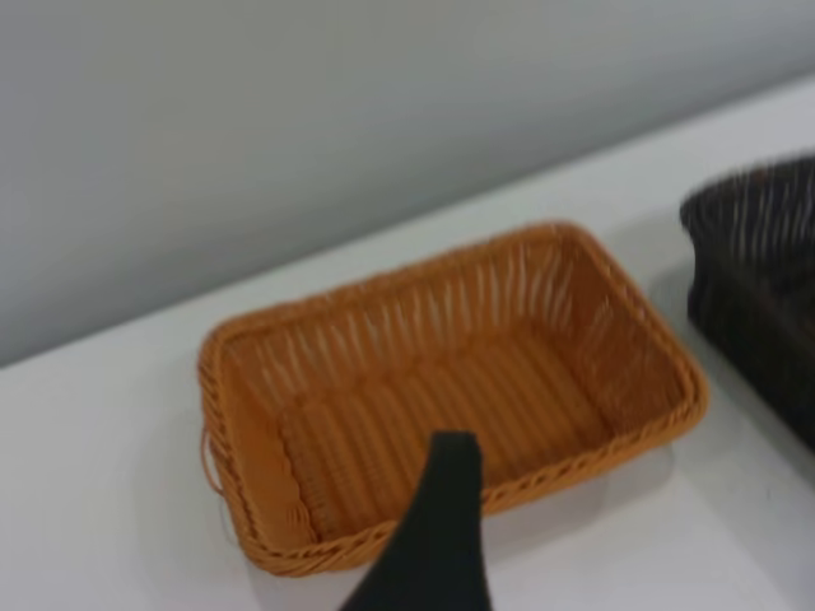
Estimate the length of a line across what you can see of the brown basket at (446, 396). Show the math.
Actual size ≈ 32.5 cm
Edges: (205, 475), (653, 308)
Apparent size = √((653 - 205)² + (475 - 308)²) = 478 px
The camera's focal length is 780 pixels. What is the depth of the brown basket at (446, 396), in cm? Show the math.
Depth = focal length × actual size / apparent size = 780 × 32.5 / 478 = 53.0 cm
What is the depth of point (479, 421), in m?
0.551
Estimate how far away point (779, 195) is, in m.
0.605
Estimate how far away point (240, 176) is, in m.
0.677
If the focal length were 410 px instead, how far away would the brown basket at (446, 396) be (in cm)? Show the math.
Depth = focal length × actual size / apparent size = 410 × 32.5 / 478 = 27.9 cm
